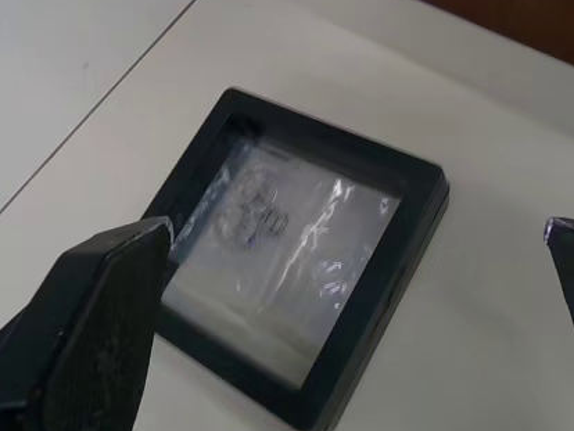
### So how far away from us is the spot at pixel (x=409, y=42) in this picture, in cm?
Close to 17.1 centimetres.

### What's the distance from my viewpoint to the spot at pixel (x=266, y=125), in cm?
Maybe 15.0 centimetres.

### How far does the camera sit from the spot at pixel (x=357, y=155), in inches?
Maybe 5.5 inches.

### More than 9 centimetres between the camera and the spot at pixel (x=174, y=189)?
yes

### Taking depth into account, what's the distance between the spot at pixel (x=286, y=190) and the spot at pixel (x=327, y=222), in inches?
The distance is about 0.6 inches.

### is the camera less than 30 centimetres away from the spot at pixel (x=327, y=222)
yes

